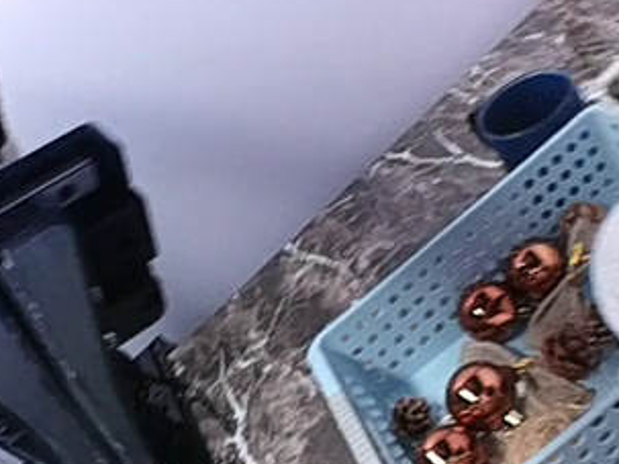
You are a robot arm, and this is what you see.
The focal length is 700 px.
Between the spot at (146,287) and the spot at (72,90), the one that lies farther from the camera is the spot at (72,90).
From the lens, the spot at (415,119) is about 0.90 meters away.
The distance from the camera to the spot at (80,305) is 0.16 meters.
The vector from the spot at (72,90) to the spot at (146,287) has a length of 0.57 meters.
